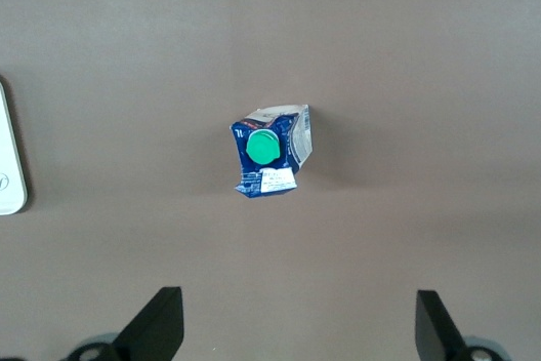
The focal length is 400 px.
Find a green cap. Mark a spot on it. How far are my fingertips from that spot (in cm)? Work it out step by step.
Where the fingertips would meet: at (303, 299), depth ~ 16.4 cm
Green cap: at (263, 149), depth ~ 39.2 cm
Forward = object depth - fingertip depth = 39.2 - 16.4 = 22.8 cm
Right of the fingertips ~ -5.4 cm
Down from the fingertips ~ -6.6 cm
Straight-line distance = sqrt(forward**2 + right**2 + down**2) = sqrt(22.8**2 + (-5.4)**2 + (-6.6)**2) = 24.3 cm
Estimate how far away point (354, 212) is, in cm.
61.2
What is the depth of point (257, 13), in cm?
55.3
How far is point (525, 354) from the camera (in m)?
0.661
